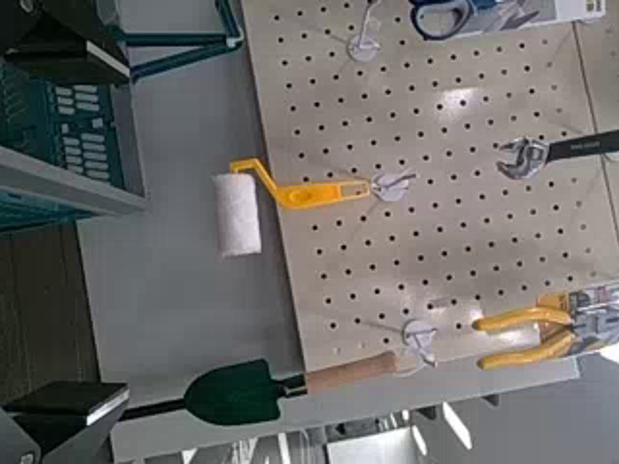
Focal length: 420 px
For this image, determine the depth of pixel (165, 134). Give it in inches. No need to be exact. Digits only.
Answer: 21
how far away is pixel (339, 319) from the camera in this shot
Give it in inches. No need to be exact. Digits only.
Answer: 19
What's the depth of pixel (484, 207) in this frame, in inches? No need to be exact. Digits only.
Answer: 19
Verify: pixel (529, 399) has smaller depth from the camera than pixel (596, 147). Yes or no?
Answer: No
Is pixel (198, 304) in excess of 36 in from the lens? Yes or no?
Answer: No
